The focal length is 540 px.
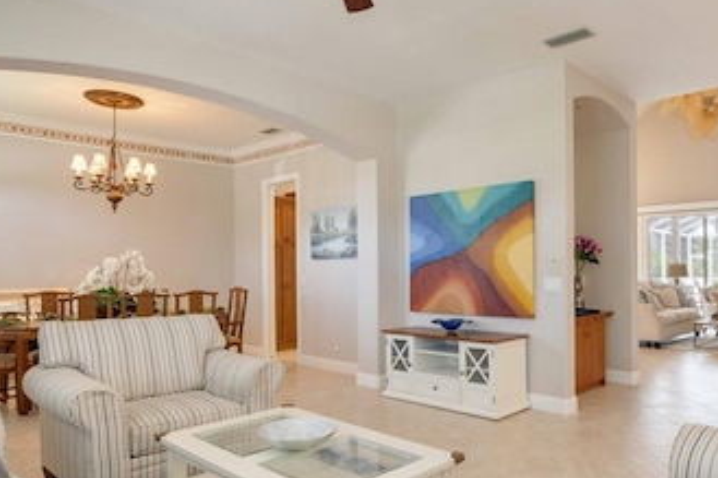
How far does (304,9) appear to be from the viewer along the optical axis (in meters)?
3.56

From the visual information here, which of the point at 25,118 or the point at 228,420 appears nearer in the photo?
the point at 228,420

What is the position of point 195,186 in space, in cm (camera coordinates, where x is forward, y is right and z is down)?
(764, -201, -66)

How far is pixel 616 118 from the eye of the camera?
486 centimetres

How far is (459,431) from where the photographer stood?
3.76 meters

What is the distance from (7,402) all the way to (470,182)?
4.46m

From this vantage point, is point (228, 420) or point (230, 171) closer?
point (228, 420)

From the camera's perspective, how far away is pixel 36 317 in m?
5.61

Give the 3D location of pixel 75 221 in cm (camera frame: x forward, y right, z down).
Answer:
(678, -303, -17)

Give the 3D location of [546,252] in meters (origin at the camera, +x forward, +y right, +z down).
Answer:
(4.19, 1.56, 0.11)

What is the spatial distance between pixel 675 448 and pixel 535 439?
6.94 ft

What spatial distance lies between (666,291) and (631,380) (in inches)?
146

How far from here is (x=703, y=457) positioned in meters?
1.42

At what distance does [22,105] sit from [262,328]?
3.44m

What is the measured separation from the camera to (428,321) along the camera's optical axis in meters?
5.16

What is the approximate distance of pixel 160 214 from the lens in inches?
288

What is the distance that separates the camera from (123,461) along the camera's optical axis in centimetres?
266

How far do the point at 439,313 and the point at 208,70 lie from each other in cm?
273

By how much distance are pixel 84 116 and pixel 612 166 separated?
5.56 m

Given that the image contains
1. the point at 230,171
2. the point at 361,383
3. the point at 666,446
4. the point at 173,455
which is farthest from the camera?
the point at 230,171

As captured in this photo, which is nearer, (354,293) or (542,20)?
(542,20)

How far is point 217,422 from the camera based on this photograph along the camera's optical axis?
9.31 feet

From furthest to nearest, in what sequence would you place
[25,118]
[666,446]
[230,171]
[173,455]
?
[230,171] > [25,118] > [666,446] > [173,455]
